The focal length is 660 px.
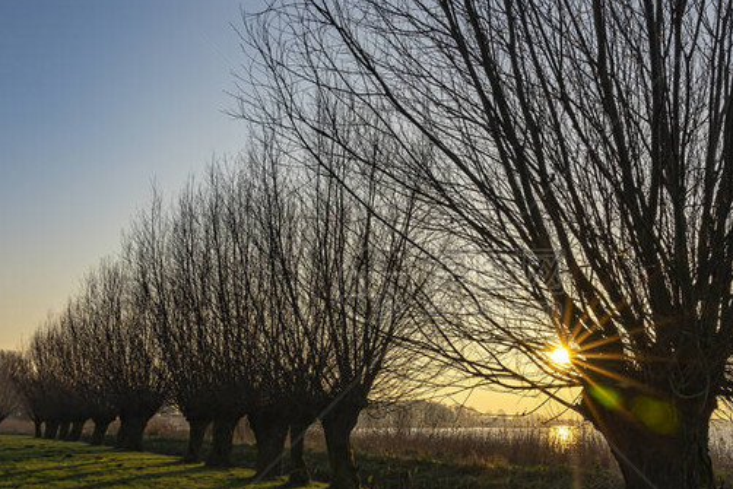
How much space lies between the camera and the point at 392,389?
603 inches

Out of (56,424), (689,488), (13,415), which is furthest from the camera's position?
(13,415)

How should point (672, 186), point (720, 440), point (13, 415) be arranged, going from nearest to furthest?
point (672, 186)
point (720, 440)
point (13, 415)

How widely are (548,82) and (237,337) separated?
590 inches

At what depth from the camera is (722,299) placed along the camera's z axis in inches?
151

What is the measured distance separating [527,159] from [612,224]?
674 millimetres

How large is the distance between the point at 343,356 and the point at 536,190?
10909mm

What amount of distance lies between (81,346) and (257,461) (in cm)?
1621

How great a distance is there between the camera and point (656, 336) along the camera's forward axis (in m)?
4.02

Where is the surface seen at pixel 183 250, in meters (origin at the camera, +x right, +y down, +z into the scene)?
(-5.57, 0.23, 21.27)

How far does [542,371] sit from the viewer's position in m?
4.40

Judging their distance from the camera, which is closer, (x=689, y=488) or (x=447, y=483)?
(x=689, y=488)

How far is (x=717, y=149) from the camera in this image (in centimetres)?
382

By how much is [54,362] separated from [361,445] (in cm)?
2123

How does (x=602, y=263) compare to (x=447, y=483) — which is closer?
(x=602, y=263)

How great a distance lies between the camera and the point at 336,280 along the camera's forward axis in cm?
1473

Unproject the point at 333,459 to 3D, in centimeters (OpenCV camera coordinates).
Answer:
(-72, 489, 1487)

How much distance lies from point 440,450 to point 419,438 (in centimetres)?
194

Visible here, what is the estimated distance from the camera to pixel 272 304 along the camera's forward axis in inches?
652

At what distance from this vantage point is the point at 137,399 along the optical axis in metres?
27.6

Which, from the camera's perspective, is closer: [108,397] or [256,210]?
[256,210]

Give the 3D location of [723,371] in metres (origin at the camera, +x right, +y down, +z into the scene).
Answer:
(2.38, 0.85, 4.08)

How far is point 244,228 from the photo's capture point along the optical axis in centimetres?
1798
